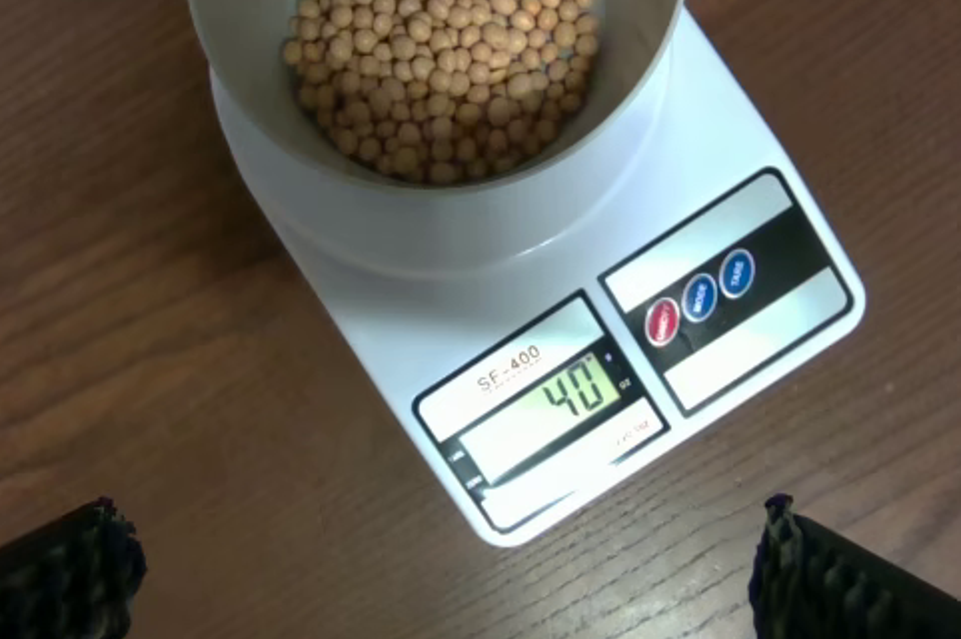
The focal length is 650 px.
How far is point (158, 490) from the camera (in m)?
0.237
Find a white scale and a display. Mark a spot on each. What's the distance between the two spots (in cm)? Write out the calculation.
White scale: at (558, 358), depth ≈ 21.1 cm
Display: at (576, 392), depth ≈ 21.2 cm
Gap in the image plane ≈ 1.3 cm
Depth gap = 21.2 - 21.1 = 0.1 cm
Straight-line distance = √(gap in the image plane² + depth gap²) = √(1.3² + 0.1²) = 1.3 cm
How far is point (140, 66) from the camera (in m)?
0.241
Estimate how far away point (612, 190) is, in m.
0.204
